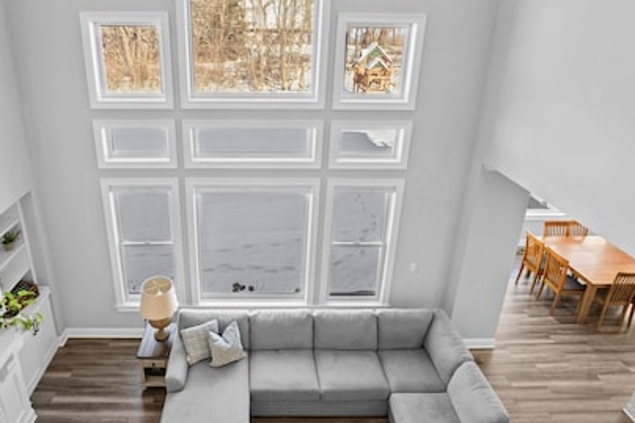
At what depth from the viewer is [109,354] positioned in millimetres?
5423

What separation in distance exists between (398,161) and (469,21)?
1.63 metres

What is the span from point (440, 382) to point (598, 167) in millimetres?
2780

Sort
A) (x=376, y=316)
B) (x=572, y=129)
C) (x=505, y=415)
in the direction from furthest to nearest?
1. (x=376, y=316)
2. (x=505, y=415)
3. (x=572, y=129)

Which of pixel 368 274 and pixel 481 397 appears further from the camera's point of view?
pixel 368 274

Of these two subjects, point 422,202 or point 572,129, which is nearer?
point 572,129

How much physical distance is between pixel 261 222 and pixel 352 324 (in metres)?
4.43

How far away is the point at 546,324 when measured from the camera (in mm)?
6788

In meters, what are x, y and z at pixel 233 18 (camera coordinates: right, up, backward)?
(-0.90, 2.05, -4.37)

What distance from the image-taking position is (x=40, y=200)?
4.70m

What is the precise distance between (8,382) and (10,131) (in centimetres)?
243

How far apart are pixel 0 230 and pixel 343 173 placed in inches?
149

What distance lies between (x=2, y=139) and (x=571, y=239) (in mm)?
7932

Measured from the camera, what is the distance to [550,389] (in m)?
5.73

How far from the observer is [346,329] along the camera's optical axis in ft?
17.5

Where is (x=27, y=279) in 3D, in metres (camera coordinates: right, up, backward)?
(-3.43, -0.80, -4.88)

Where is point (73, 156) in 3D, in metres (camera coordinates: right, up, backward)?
(-2.76, 0.62, -4.58)

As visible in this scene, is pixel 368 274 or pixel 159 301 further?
pixel 368 274

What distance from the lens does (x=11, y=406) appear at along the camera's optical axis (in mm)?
4089

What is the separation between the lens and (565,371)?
599cm

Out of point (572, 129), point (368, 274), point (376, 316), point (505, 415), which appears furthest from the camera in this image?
point (368, 274)

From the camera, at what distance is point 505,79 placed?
4.59 m

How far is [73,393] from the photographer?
4.85 m
